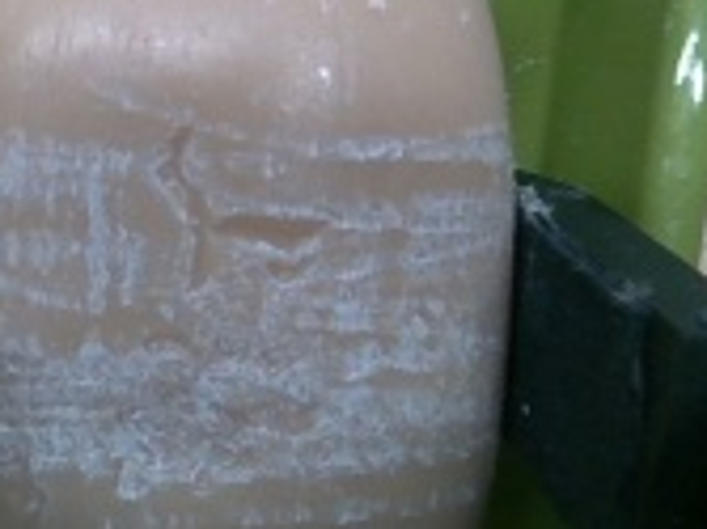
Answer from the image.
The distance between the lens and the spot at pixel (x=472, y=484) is three inches.
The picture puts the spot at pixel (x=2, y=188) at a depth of three inches.
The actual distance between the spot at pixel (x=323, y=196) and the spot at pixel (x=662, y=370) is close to one inch.
